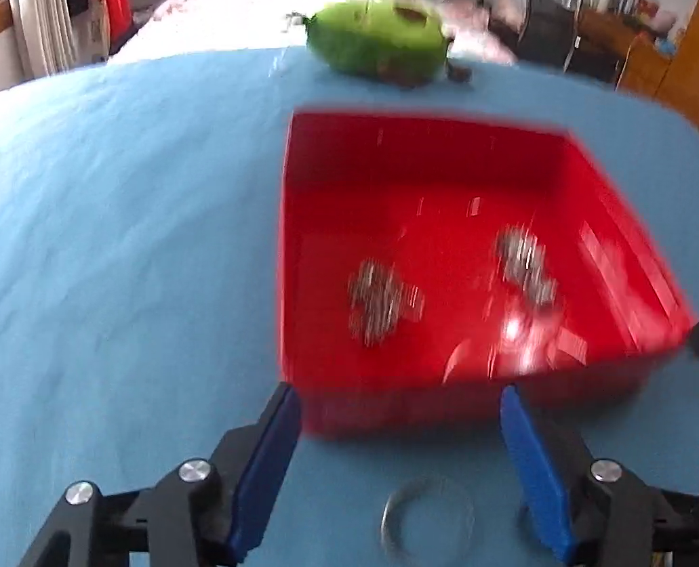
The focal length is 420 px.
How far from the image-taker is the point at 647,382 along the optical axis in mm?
244

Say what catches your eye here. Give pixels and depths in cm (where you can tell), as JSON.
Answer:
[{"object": "blue cloth-covered table", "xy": [62, 252], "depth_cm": 28.4}, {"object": "clear bangle", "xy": [424, 523]}, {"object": "red plastic tray", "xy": [333, 171], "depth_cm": 34.3}]

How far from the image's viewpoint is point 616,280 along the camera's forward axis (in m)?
0.279

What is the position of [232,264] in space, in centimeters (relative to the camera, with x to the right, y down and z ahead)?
(-8.3, -1.3, 28.6)

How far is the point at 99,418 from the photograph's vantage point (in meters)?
0.207

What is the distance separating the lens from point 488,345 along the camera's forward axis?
0.848ft

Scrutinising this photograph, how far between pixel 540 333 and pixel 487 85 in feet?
1.341

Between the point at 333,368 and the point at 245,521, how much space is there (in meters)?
0.172

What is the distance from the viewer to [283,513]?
18.8cm

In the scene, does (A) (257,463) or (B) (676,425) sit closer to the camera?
(A) (257,463)

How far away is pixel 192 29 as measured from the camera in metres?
1.480

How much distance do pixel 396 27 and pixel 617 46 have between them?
2.217m

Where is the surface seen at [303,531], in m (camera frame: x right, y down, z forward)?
(-0.027, 0.124, 0.183)

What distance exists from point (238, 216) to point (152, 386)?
14.8 cm

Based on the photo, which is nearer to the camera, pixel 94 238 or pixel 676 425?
pixel 676 425

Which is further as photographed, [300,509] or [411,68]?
[411,68]

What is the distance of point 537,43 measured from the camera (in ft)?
6.264

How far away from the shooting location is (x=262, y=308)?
265 millimetres
